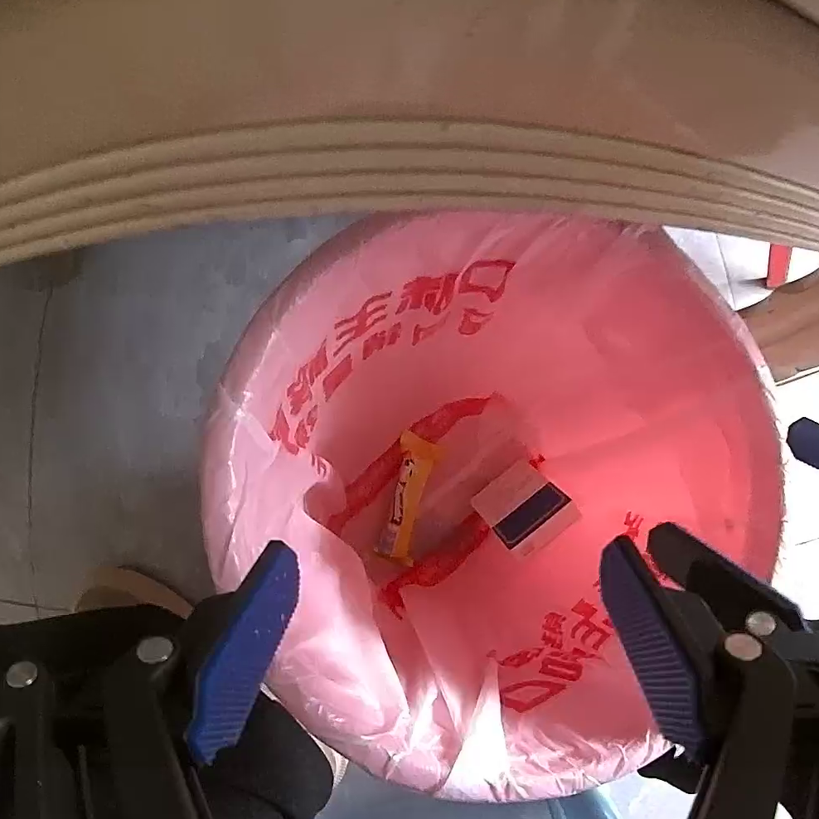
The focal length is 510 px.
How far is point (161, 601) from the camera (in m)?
0.35
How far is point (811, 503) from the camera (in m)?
0.54
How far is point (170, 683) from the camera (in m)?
0.07
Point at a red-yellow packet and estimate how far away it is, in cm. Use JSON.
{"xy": [419, 456], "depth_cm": 40.9}
